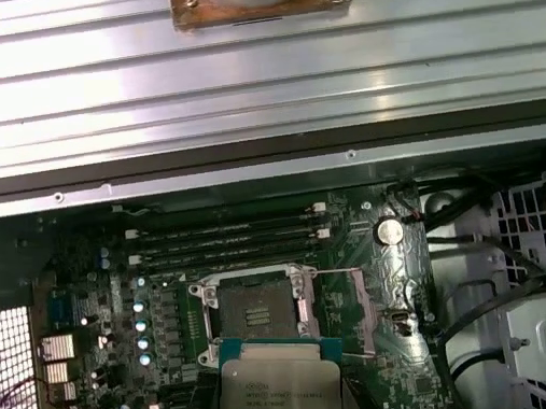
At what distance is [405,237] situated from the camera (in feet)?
1.134

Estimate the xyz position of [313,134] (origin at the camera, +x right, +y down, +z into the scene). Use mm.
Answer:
(19, -33, 200)

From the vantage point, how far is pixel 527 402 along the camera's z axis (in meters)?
0.339

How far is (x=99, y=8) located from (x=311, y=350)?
0.361 metres

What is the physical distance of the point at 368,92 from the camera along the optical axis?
1.244ft

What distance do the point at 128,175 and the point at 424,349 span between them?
26.7cm

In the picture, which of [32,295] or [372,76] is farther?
[372,76]

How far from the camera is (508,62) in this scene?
0.385m

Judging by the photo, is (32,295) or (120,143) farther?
(120,143)

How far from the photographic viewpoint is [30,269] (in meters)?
0.273

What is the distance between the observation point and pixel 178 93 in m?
0.375

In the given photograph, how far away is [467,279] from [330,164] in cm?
22.3

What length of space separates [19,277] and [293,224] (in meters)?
0.197

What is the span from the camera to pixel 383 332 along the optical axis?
1.104 feet

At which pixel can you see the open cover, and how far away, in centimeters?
[343, 309], 33.8 centimeters

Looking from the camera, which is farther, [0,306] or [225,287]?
[225,287]

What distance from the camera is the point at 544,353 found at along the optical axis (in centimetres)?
25.7

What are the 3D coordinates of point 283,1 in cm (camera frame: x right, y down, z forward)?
(0.9, -17.4, 37.2)
